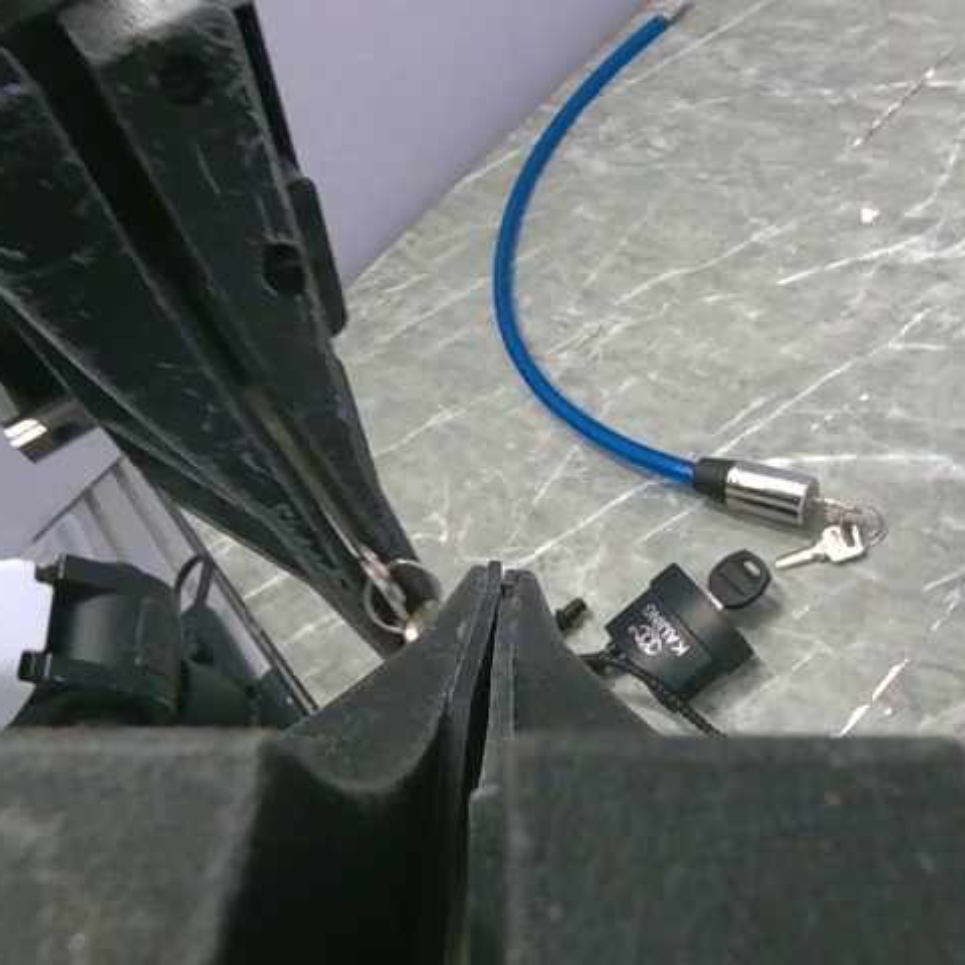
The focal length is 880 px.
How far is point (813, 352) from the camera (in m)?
0.486
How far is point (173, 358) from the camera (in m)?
0.142
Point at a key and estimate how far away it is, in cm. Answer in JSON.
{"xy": [841, 543], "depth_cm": 41.8}
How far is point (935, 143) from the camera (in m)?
0.532
